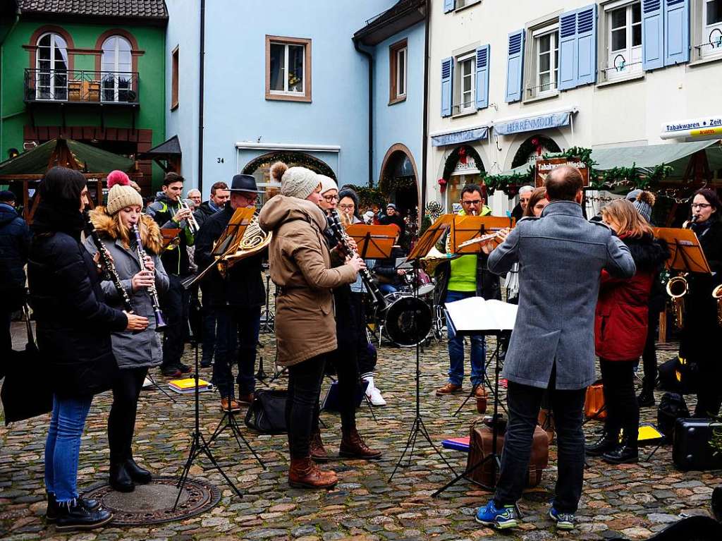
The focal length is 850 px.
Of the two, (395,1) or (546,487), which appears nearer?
(546,487)

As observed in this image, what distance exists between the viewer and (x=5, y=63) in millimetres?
28312

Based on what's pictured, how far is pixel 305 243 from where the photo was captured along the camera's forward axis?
5008mm

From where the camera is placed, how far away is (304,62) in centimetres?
2578

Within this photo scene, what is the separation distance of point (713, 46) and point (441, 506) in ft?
38.0

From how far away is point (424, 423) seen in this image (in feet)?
23.5

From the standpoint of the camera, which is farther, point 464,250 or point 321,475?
point 464,250

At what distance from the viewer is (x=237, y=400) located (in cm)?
778

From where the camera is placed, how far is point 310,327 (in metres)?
5.11

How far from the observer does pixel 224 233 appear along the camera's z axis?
6.95m

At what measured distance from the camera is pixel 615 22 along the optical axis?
16531 mm

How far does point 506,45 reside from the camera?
64.2 ft

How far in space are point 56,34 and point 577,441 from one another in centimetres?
2827

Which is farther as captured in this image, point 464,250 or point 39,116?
point 39,116

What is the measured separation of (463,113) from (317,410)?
54.7ft

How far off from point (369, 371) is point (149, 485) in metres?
2.85

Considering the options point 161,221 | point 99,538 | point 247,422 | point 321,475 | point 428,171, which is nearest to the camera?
point 99,538

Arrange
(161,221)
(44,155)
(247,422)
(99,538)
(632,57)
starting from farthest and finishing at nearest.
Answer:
(632,57), (44,155), (161,221), (247,422), (99,538)

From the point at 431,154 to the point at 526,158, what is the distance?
4.54 meters

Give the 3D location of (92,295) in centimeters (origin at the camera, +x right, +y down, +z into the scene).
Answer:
(-141, 13, 446)

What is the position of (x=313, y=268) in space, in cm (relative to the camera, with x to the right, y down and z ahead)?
(-28, -1, 498)

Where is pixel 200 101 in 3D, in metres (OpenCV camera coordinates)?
(-4.61, -4.85, 24.47)

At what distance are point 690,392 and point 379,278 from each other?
19.0 feet
